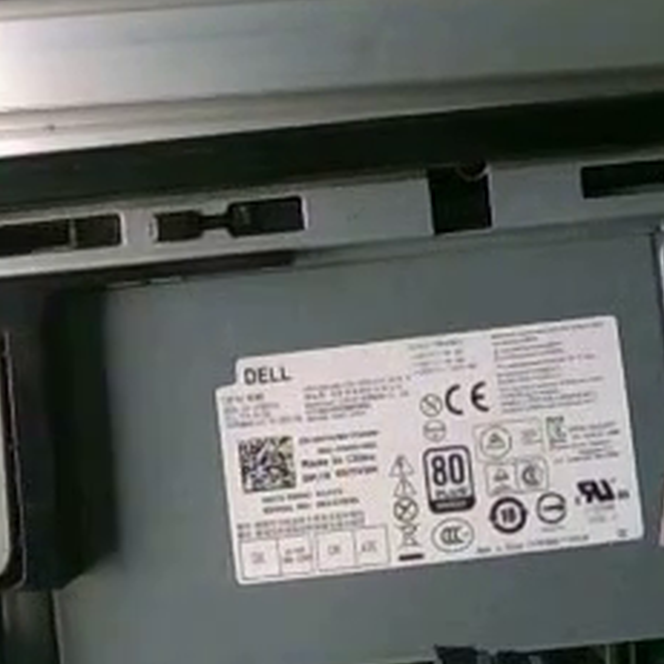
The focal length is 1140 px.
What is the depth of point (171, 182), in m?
0.208
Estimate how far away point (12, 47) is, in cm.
38.1
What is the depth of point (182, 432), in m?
0.215
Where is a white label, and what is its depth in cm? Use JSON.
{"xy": [481, 444], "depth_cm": 21.5}
